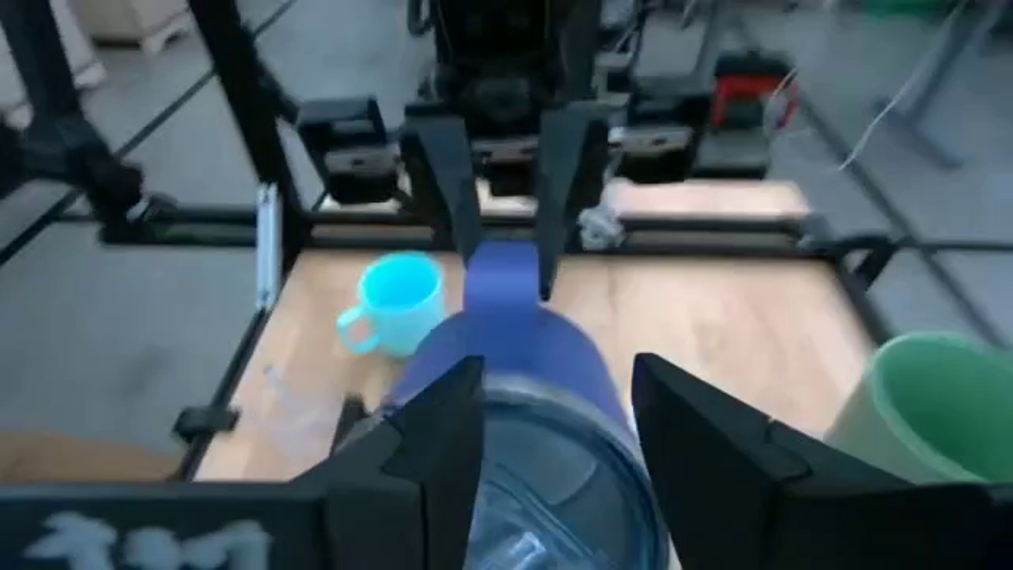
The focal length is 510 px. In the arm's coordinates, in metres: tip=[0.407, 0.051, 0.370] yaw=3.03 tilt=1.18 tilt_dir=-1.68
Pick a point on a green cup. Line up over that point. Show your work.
Green cup: pixel (895, 418)
Spot straight below the gripper: (549, 473)
Error right in the image: about 0.160 m
Error up in the image: about 0.058 m
Image right, in the arm's axes = (cos(yaw), sin(yaw)) = (cos(3.03), sin(3.03)) = (-0.994, 0.111)
Image up, in the arm's axes = (-sin(yaw), cos(yaw)) = (-0.111, -0.994)
Move = error right * image right + error up * image up = 0.160 * (-0.994, 0.111) + 0.058 * (-0.111, -0.994) = (-0.165, -0.040) m
New position = tip + move = (0.407, 0.051) + (-0.165, -0.040) = (0.242, 0.011) m
Length of the move = sqrt((-0.165)^2 + (-0.040)^2) = 0.170 m
Already lined up (within 0.02 m)? 0.170 >= 0.02, so no
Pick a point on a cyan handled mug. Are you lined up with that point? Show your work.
Cyan handled mug: pixel (402, 311)
Spot straight below the gripper: (549, 473)
Error right in the image: about -0.121 m
Error up in the image: about 0.289 m
Image right, in the arm's axes = (cos(yaw), sin(yaw)) = (cos(3.03), sin(3.03)) = (-0.994, 0.111)
Image up, in the arm's axes = (-sin(yaw), cos(yaw)) = (-0.111, -0.994)
Move = error right * image right + error up * image up = -0.121 * (-0.994, 0.111) + 0.289 * (-0.111, -0.994) = (0.088, -0.301) m
New position = tip + move = (0.407, 0.051) + (0.088, -0.301) = (0.495, -0.250) m
Length of the move = sqrt(0.088^2 + (-0.301)^2) = 0.314 m
Lined up (within 0.02 m)? 0.314 >= 0.02, so no
